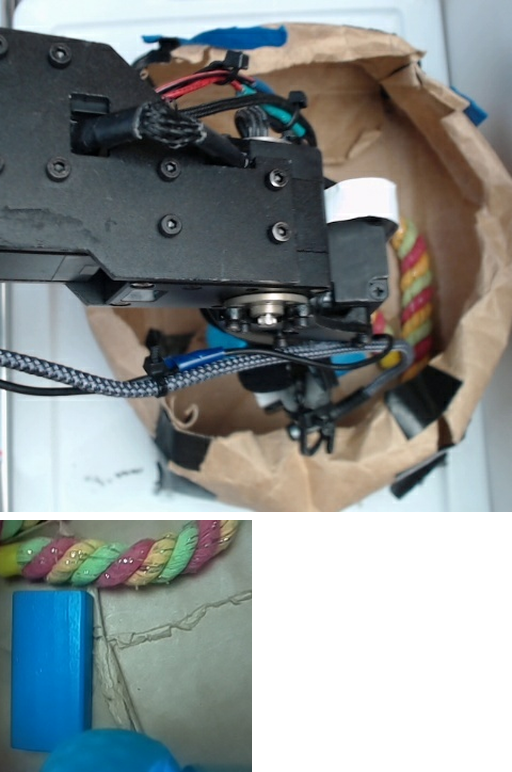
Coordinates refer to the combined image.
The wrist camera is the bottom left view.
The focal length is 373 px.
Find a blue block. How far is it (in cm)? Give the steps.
Pixel: (53, 669)
Edge pixels: (12, 670), (92, 670)
Apparent span = 92 − 12 = 80 px
Physical span ≈ 3.1 cm
Distance from the camera = focal length × physical span / apparent span = 373 × 3.1 / 80 = 14.5 cm
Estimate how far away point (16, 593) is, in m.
0.144
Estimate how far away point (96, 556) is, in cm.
14.1
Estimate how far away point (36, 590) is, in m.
0.158
